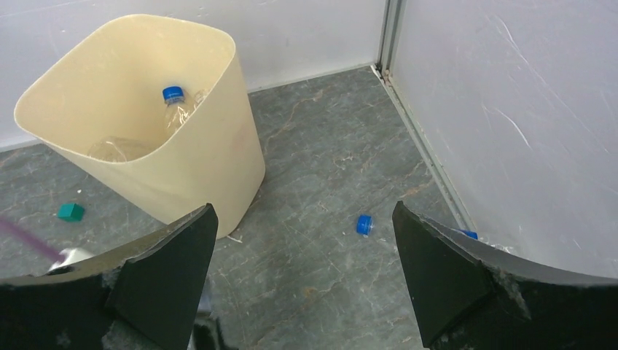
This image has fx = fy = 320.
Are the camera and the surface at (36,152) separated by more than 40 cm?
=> yes
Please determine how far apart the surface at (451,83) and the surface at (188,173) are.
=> approx. 42.5 cm
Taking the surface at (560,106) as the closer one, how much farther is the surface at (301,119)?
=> approx. 31.3 cm
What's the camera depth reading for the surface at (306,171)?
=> approx. 57.4 cm
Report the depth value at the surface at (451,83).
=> approx. 50.8 cm
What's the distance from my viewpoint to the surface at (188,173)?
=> approx. 34.3 cm
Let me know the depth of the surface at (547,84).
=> approx. 33.3 cm
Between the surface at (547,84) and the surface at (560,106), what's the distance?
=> approx. 2.8 cm
